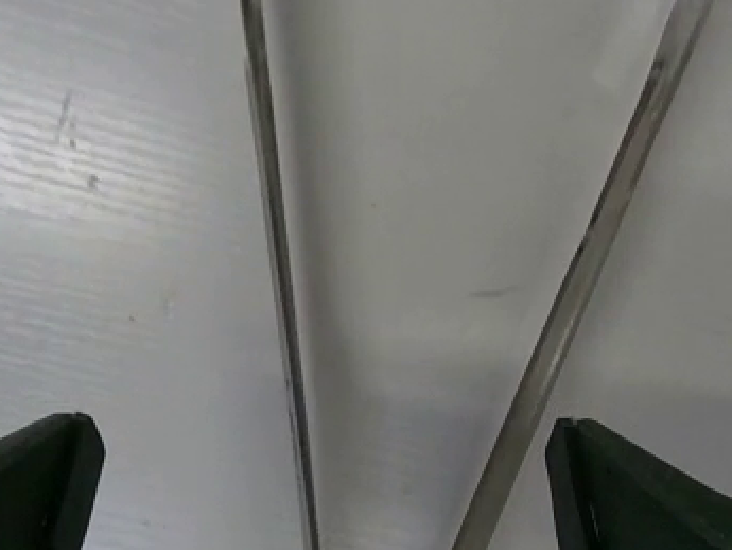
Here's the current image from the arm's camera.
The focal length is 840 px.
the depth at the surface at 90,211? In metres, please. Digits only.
0.220
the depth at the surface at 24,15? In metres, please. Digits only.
0.216
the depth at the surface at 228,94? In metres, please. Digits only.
0.218
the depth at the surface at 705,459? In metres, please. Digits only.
0.228
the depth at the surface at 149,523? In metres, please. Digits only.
0.226
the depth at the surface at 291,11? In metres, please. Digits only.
0.217
